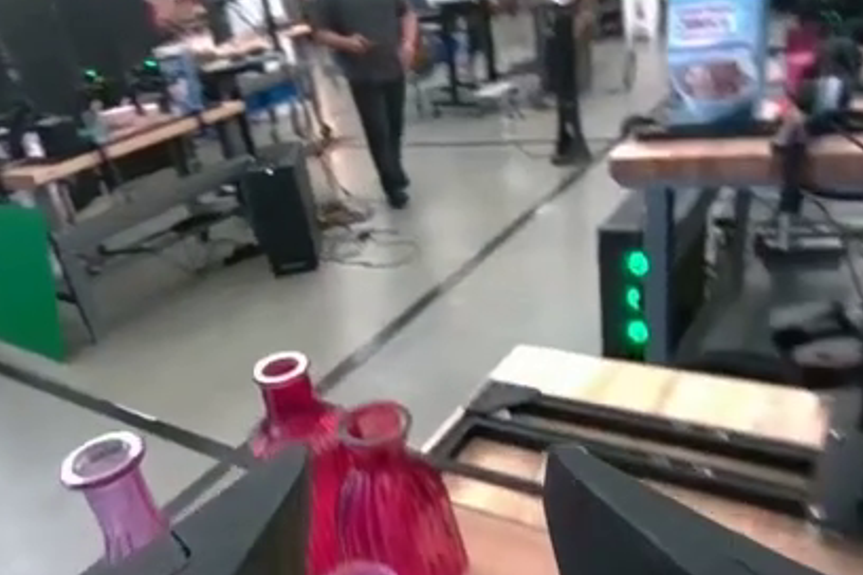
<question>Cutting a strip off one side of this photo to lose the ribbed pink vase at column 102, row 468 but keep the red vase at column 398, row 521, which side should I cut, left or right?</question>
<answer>Left.</answer>
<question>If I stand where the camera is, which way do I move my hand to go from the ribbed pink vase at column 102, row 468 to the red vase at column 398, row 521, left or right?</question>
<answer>Right.</answer>
